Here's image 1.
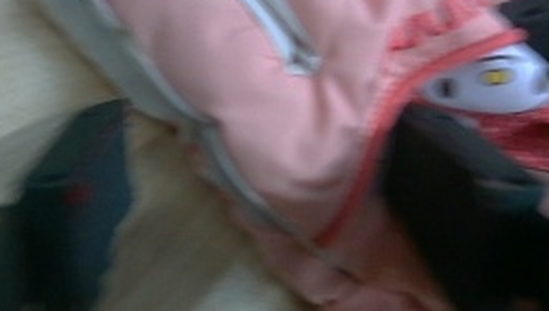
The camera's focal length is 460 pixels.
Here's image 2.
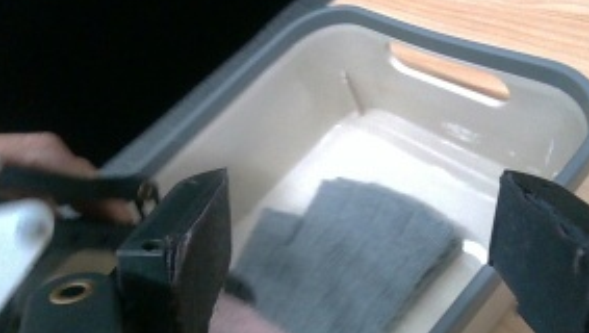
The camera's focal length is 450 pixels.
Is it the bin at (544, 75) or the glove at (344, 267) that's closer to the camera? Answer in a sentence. Checking the bin at (544, 75) against the glove at (344, 267), the one with less depth is the bin.
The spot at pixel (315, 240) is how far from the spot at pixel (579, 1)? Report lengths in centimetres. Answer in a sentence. Going straight from the spot at pixel (579, 1) to the spot at pixel (315, 240) covers 26.3 centimeters.
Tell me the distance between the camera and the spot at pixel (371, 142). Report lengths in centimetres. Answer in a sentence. From the viewpoint of this photo, the spot at pixel (371, 142) is 32.1 centimeters away.
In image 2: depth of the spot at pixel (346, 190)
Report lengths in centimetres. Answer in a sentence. From the lens, the spot at pixel (346, 190) is about 27.8 centimeters away.
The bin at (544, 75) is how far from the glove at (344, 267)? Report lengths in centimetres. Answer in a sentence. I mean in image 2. The real-world distance between the glove at (344, 267) and the bin at (544, 75) is approximately 13.6 centimeters.
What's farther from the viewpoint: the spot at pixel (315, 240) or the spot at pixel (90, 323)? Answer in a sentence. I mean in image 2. Given the spot at pixel (315, 240) and the spot at pixel (90, 323), the farther one from the lens is the spot at pixel (315, 240).
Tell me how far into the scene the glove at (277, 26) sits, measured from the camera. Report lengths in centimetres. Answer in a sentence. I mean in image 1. The camera is separated from the glove at (277, 26) by 9.4 centimeters.
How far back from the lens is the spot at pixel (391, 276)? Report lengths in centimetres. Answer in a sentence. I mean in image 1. The camera depth at the spot at pixel (391, 276) is 9.7 centimeters.
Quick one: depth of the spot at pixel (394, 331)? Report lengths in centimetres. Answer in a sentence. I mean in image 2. From where the picture was taken, the spot at pixel (394, 331) is about 23.2 centimeters away.
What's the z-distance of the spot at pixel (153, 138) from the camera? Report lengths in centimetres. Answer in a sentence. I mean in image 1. The depth of the spot at pixel (153, 138) is 11.2 centimeters.
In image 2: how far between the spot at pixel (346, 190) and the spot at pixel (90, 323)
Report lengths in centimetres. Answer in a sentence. Taking depth into account, the spot at pixel (346, 190) and the spot at pixel (90, 323) are 22.6 centimeters apart.
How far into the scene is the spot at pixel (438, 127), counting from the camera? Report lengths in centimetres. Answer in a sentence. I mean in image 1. The distance between the lens and the spot at pixel (438, 127) is 8.5 centimeters.
